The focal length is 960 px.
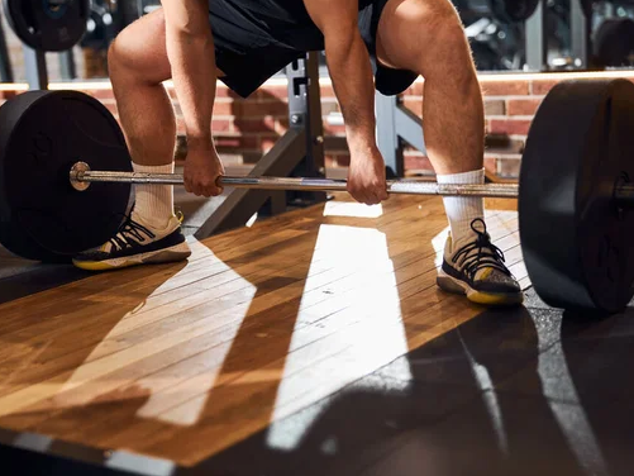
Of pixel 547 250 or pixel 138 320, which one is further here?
pixel 138 320

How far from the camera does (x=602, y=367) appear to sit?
1390mm

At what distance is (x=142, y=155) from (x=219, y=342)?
0.75 meters

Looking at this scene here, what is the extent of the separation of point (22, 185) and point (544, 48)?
311 cm

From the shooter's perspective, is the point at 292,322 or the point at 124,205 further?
the point at 124,205

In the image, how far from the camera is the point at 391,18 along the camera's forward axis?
1.81 m

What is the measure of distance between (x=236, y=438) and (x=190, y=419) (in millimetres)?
105

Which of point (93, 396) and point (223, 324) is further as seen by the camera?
point (223, 324)

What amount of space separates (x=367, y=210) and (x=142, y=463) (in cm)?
177

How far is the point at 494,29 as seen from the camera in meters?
6.88

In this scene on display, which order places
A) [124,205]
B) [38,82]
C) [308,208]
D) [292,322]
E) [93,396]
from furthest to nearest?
[38,82] > [308,208] > [124,205] > [292,322] > [93,396]

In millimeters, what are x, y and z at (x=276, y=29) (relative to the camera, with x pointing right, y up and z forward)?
(-83, 426, 1962)

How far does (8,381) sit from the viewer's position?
1.48m

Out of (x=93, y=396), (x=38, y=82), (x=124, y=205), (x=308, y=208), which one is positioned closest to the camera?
(x=93, y=396)

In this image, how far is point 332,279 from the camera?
2.04 metres

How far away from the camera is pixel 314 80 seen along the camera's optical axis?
9.34 ft

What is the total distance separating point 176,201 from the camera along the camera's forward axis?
3249 millimetres

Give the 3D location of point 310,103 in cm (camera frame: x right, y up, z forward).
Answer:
(-2, 40, 287)

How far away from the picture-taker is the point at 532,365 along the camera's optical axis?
4.65ft

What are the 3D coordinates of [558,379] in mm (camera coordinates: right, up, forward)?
(342, -200, 1351)

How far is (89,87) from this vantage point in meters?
4.22

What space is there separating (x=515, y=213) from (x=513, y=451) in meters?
1.63

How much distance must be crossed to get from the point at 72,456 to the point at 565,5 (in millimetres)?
6488
